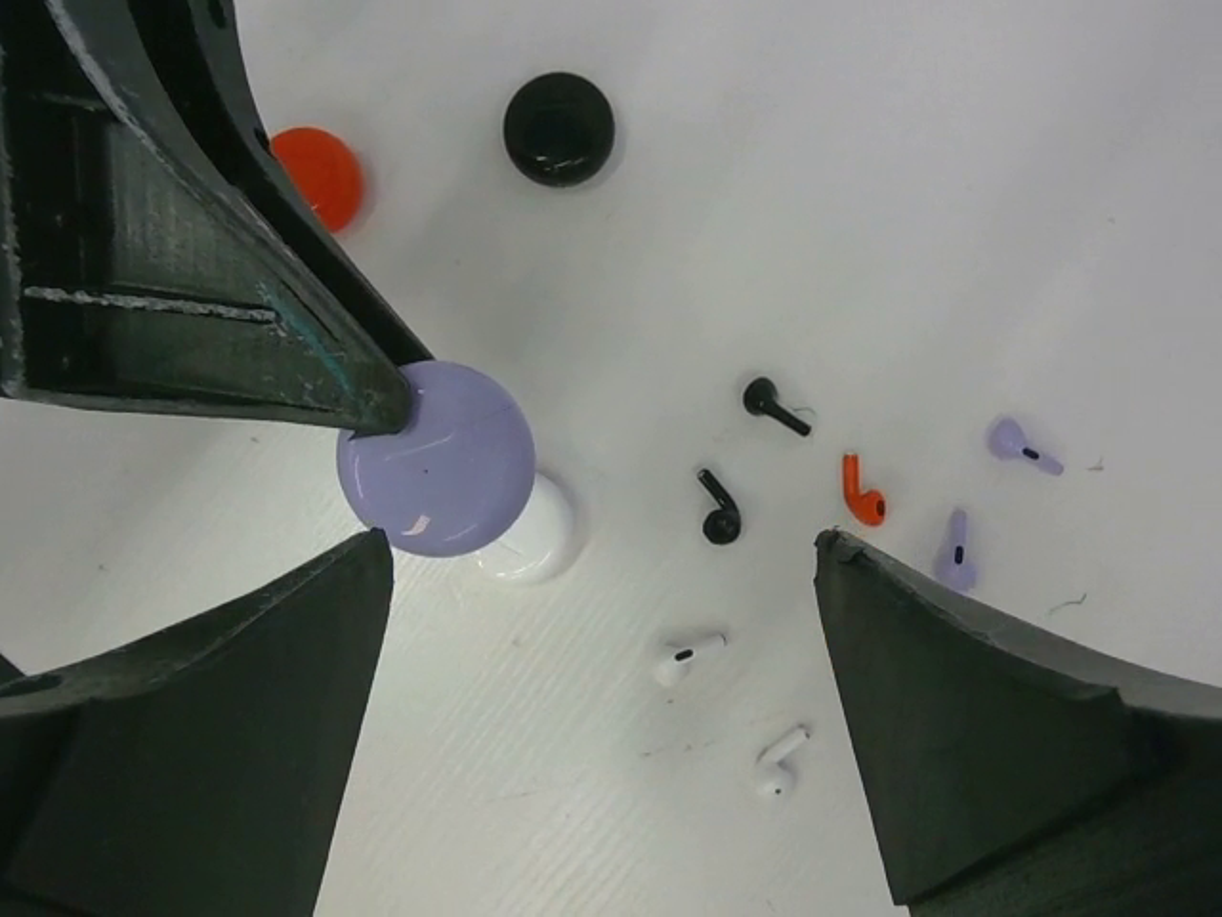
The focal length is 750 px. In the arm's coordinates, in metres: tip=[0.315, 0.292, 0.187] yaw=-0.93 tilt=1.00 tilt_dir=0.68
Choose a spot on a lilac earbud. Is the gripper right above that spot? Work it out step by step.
Lilac earbud: pixel (1007, 440)
Going straight down, the gripper lands at: (628, 543)
Error right in the picture ≈ 0.159 m
Error up in the picture ≈ 0.042 m
Picture right, in the arm's axes = (cos(yaw), sin(yaw)) = (cos(-0.93), sin(-0.93)) = (0.598, -0.802)
Picture up, in the arm's axes = (-sin(yaw), cos(yaw)) = (0.802, 0.598)
Move = error right · picture right + error up · picture up = 0.159 · (0.598, -0.802) + 0.042 · (0.802, 0.598) = (0.129, -0.102) m
New position = tip + move = (0.315, 0.292) + (0.129, -0.102) = (0.444, 0.190) m
Distance to move = √(0.129² + (-0.102)²) = 0.164 m
Lined up (within 0.02 m)? 0.164 ≥ 0.02, so no
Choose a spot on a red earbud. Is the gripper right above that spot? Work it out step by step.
Red earbud: pixel (867, 505)
Going straight down, the gripper lands at: (628, 543)
Error right in the picture ≈ 0.099 m
Error up in the picture ≈ 0.015 m
Picture right, in the arm's axes = (cos(yaw), sin(yaw)) = (cos(-0.93), sin(-0.93)) = (0.598, -0.802)
Picture up, in the arm's axes = (-sin(yaw), cos(yaw)) = (0.802, 0.598)
Move = error right · picture right + error up · picture up = 0.099 · (0.598, -0.802) + 0.015 · (0.802, 0.598) = (0.071, -0.070) m
New position = tip + move = (0.315, 0.292) + (0.071, -0.070) = (0.386, 0.222) m
Distance to move = √(0.071² + (-0.070)²) = 0.100 m
Lined up (within 0.02 m)? 0.100 ≥ 0.02, so no
